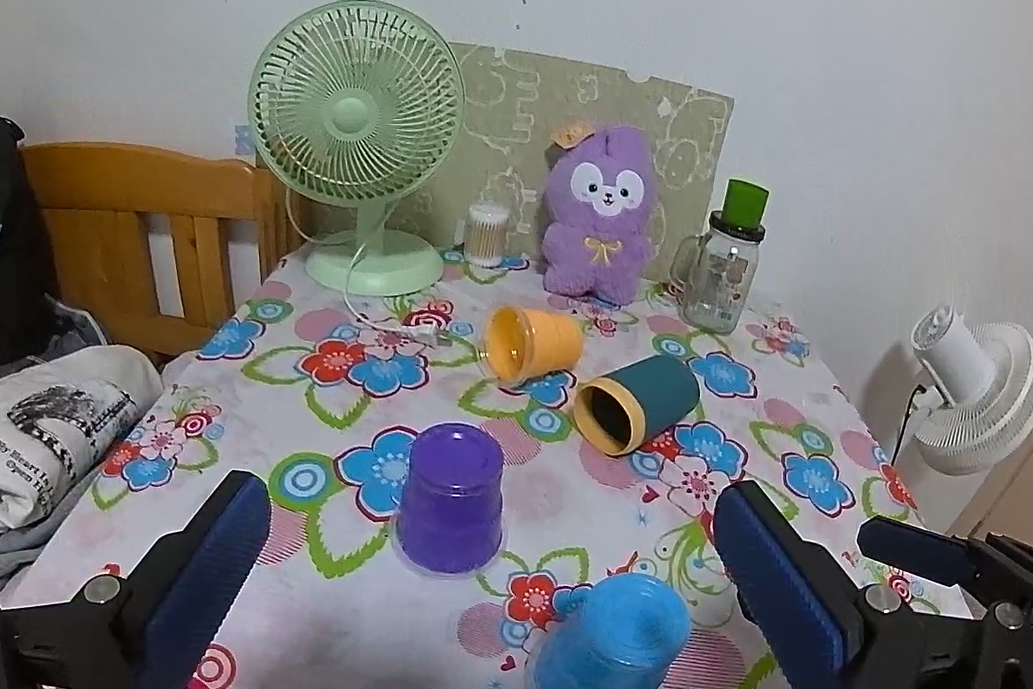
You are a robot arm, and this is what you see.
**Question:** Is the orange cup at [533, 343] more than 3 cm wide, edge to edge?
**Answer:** yes

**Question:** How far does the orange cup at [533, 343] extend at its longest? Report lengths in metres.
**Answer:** About 0.095 m, I think.

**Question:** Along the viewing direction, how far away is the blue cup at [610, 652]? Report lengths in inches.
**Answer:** Its depth is about 7.6 in.

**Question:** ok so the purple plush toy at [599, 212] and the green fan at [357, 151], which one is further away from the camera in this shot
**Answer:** The purple plush toy is further away.

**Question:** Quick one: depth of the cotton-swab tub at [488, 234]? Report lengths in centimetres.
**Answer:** Looks like 69.5 cm.

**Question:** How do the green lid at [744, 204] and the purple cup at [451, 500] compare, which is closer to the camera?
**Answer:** Pretty sure it's the purple cup.

